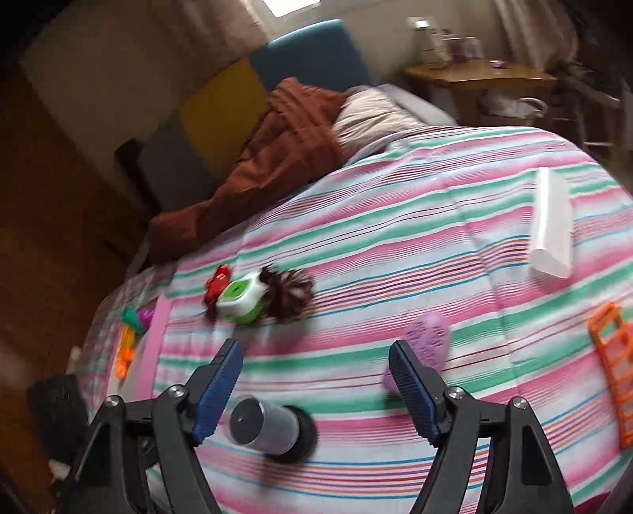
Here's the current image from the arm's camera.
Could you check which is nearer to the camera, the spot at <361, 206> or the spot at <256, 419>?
The spot at <256, 419>.
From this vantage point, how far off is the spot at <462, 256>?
20.9 centimeters.
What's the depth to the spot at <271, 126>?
44.2 centimeters.
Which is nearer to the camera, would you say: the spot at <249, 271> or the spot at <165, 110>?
The spot at <249, 271>.
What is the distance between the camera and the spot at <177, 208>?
106.0 centimeters.
